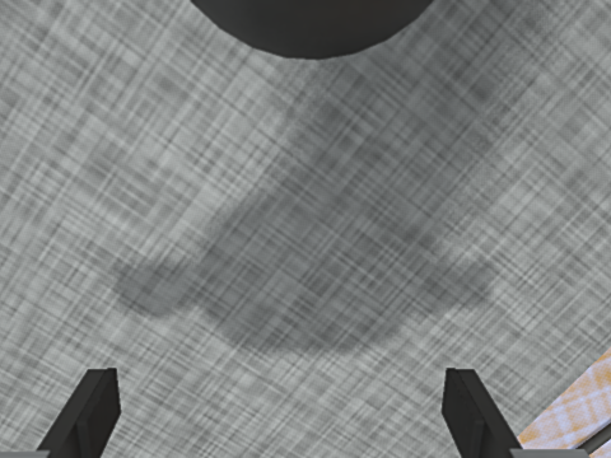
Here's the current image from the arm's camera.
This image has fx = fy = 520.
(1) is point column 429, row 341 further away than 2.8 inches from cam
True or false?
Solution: true
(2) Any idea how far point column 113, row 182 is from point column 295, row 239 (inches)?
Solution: about 2.3 inches
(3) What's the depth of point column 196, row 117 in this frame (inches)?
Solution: about 5.8 inches
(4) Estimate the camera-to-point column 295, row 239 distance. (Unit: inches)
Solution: about 6.4 inches
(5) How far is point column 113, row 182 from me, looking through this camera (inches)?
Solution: about 6.0 inches
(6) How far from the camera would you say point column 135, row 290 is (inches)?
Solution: about 6.4 inches
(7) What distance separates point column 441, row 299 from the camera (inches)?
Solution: about 6.7 inches
